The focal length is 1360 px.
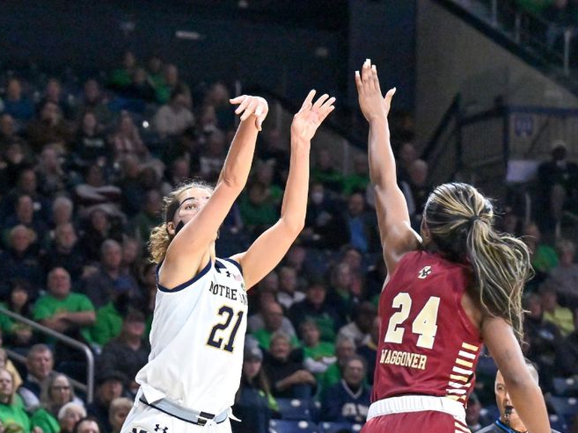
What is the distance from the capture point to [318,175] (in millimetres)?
17186

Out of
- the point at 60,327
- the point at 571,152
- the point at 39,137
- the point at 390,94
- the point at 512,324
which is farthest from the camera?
the point at 571,152

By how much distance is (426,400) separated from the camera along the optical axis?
4854 mm

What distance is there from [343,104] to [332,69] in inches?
39.8

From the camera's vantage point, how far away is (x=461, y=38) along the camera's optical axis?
20.1 meters

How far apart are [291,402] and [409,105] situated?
31.2ft

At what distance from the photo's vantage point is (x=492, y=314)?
484 cm

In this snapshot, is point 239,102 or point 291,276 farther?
point 291,276

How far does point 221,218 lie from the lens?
17.2ft

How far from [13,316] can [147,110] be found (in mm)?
6166

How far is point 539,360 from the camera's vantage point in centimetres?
1388

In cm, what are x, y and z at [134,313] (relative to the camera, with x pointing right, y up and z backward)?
(-132, -83, -1159)

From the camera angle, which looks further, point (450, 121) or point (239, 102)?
point (450, 121)

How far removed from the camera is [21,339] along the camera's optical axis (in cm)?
1189

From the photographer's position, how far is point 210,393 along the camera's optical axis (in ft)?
17.4

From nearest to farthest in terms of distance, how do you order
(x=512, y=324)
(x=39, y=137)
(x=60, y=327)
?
(x=512, y=324)
(x=60, y=327)
(x=39, y=137)

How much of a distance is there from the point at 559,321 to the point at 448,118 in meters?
4.92

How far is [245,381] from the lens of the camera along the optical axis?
11690mm

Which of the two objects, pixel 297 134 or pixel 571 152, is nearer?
pixel 297 134

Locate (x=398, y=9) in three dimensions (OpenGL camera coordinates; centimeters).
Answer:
(167, 318, -2075)

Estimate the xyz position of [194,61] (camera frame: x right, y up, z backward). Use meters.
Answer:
(-1.42, 2.35, -20.52)

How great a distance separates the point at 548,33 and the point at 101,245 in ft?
27.5

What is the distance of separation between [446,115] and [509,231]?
12.3 ft
